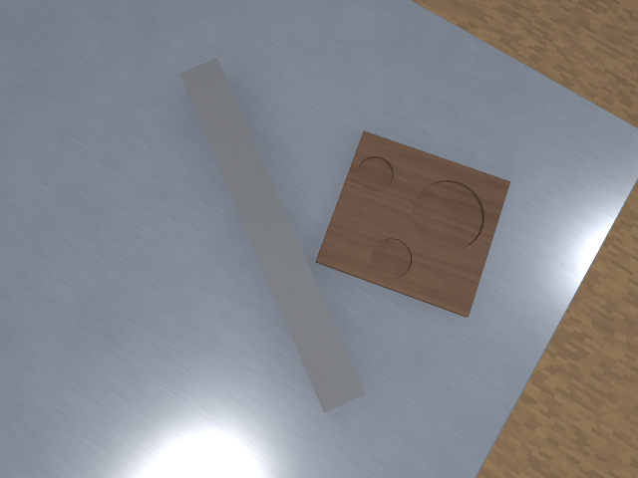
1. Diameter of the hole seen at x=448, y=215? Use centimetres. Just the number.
5.2
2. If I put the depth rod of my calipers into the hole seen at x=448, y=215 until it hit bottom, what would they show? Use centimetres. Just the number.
0.4
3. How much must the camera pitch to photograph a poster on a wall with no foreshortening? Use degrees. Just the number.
82
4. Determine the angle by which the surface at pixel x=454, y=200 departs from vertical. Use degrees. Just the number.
90
